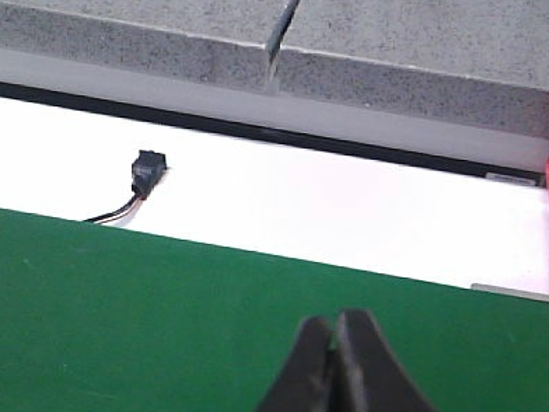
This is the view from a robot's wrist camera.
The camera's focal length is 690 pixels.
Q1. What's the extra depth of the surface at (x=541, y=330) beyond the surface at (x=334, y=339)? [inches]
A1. 10 inches

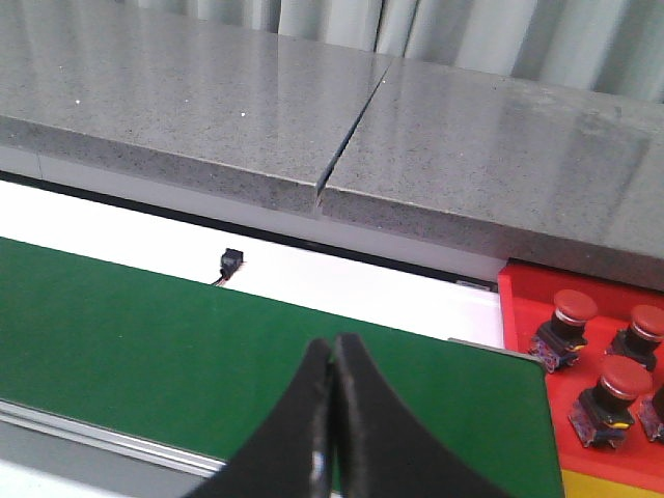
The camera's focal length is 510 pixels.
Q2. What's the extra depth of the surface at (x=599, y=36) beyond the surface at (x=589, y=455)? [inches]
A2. 23 inches

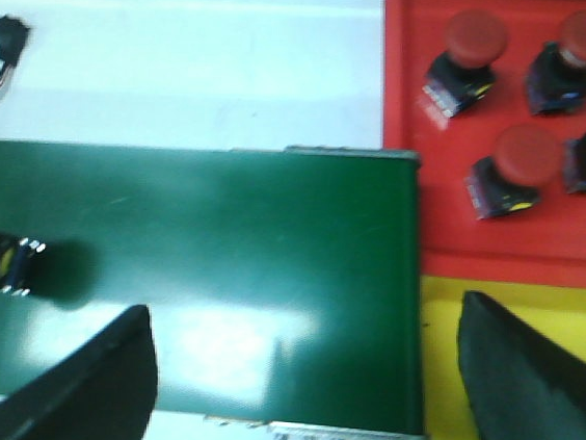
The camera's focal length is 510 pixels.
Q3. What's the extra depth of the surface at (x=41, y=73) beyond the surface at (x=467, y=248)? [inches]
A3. 2 inches

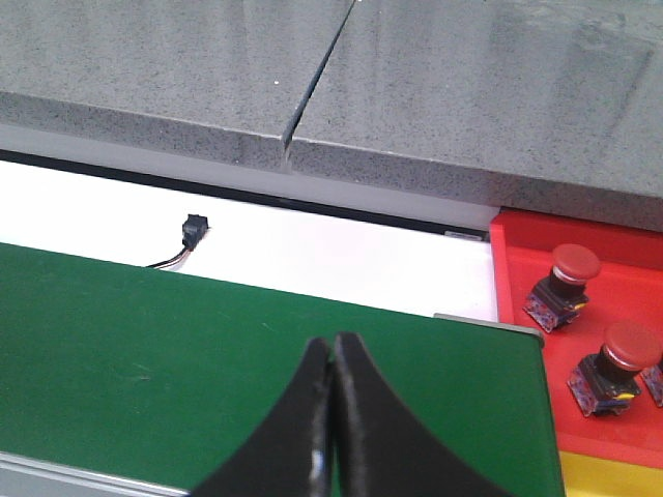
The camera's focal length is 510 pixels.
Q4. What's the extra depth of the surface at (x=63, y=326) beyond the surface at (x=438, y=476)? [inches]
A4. 11 inches

